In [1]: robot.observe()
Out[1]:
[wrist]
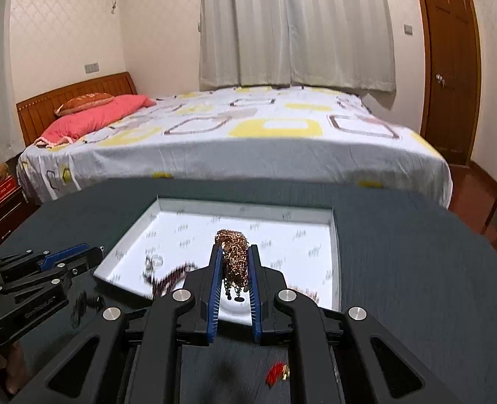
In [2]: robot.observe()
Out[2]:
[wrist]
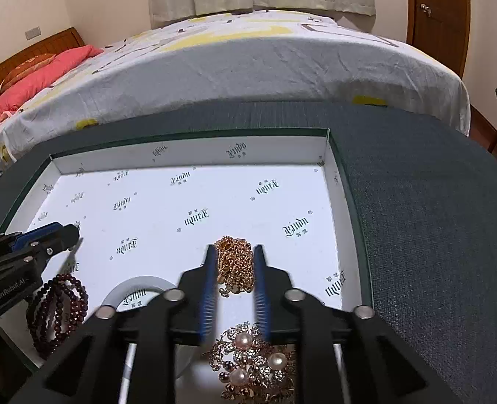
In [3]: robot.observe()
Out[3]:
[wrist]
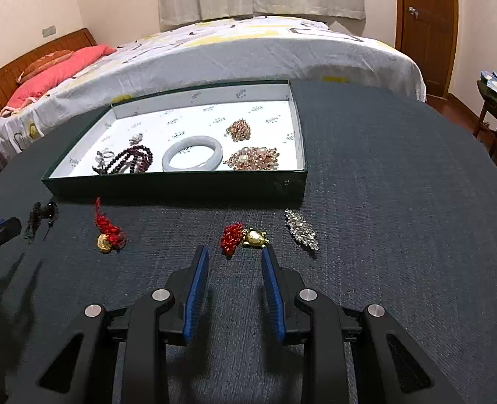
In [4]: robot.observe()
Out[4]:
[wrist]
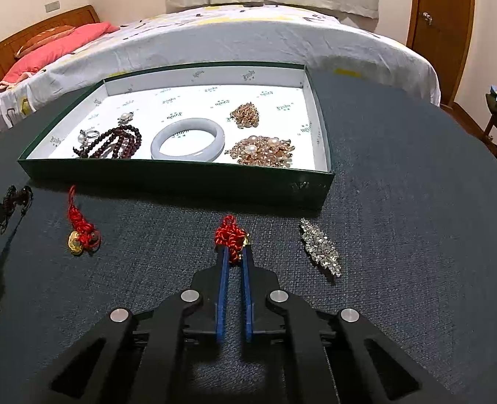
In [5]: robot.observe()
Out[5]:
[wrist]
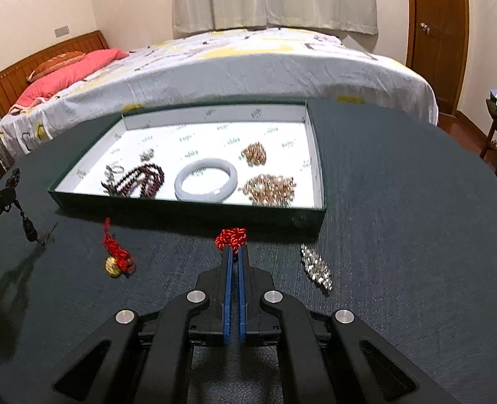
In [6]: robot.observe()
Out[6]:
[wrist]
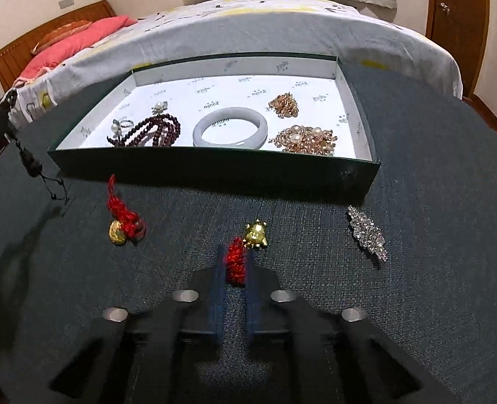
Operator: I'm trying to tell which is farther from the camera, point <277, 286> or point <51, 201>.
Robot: Point <51, 201>
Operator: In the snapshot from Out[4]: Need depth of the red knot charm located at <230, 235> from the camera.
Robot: 13 cm
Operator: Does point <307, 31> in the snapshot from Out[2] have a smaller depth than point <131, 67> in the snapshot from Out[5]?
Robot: Yes
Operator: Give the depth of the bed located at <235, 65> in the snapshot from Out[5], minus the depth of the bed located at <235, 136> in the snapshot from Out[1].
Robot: -12 cm
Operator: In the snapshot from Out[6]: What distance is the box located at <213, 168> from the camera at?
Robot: 16 cm
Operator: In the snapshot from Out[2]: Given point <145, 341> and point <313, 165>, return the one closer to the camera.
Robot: Point <145, 341>
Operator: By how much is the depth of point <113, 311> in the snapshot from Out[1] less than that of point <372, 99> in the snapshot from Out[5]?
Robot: 39 cm
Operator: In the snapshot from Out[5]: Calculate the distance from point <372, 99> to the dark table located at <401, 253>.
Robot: 44 cm
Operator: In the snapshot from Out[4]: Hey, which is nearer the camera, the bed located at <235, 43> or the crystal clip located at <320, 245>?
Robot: The crystal clip
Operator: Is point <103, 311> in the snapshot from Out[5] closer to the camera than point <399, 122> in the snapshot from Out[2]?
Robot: Yes
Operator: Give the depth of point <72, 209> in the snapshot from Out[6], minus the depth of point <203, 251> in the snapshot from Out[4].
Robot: 3 cm
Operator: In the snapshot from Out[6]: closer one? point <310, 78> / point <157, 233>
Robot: Point <157, 233>
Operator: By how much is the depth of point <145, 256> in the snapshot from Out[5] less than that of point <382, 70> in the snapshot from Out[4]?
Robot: 21 cm
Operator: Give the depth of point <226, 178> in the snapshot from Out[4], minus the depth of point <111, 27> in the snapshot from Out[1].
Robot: -132 cm
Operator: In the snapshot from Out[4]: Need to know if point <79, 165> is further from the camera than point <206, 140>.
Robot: No
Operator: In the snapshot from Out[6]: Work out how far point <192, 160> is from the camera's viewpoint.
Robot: 15 cm
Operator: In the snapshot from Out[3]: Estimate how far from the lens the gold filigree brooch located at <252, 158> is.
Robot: 22 cm
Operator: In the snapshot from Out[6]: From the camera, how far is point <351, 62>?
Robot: 39 cm
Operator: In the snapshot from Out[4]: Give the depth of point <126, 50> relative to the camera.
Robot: 43 cm
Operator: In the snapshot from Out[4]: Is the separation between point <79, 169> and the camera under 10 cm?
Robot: No
